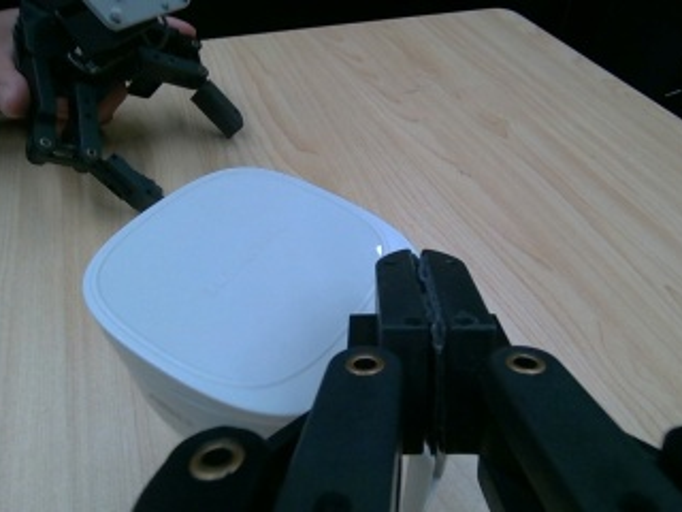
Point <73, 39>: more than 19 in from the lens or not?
no
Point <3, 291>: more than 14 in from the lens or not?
no
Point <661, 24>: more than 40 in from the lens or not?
yes
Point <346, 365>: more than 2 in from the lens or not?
yes
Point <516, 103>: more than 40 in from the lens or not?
no
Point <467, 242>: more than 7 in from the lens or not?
yes
